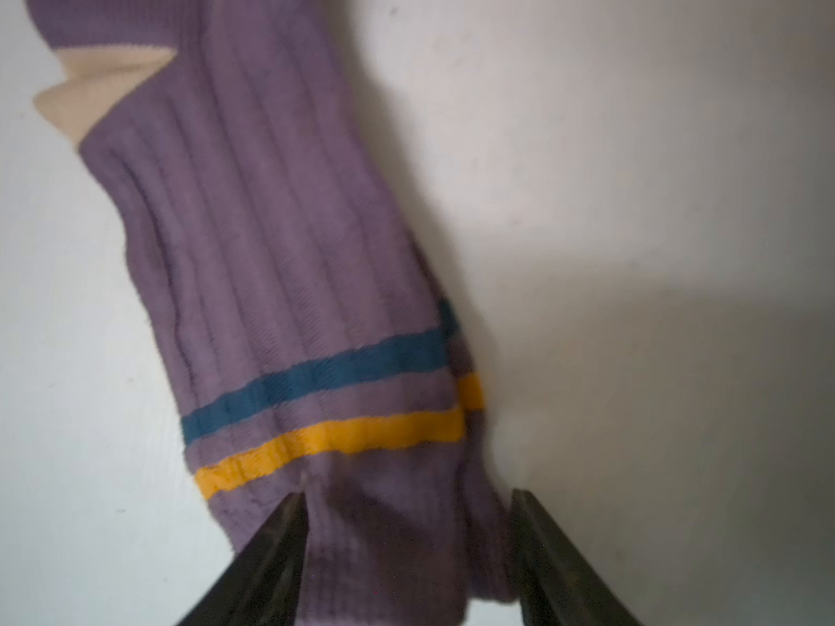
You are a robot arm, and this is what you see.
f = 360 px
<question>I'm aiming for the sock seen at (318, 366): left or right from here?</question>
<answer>left</answer>
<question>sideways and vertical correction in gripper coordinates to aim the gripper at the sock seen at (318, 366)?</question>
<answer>left by 24 mm; up by 29 mm</answer>
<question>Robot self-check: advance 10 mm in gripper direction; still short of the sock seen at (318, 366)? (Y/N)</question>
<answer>Y</answer>
